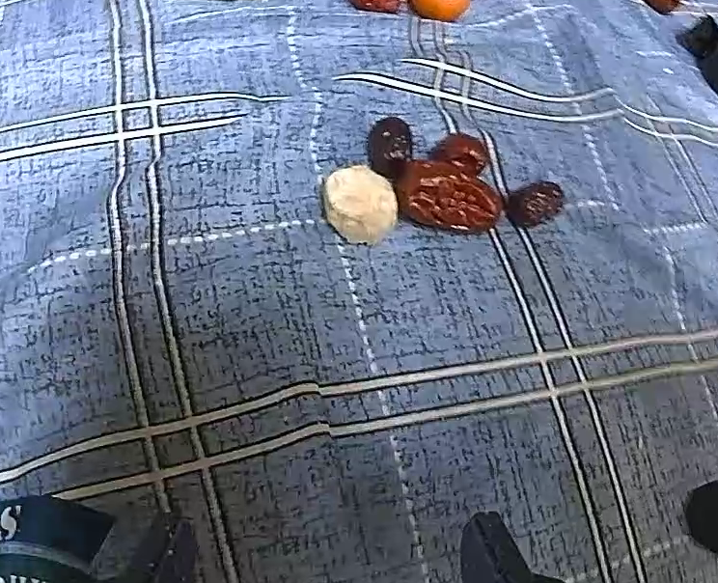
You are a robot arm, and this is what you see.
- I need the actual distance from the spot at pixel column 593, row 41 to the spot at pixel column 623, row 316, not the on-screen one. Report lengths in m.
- Best guess: 0.181 metres.
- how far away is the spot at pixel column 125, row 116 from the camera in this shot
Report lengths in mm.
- I'd say 239 millimetres.
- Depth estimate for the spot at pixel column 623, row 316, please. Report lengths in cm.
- 24.5 centimetres from the camera.
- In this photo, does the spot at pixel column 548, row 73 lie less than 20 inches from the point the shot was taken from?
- yes
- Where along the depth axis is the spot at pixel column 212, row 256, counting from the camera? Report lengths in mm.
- Estimated at 215 millimetres.
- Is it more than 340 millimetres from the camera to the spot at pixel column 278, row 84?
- no
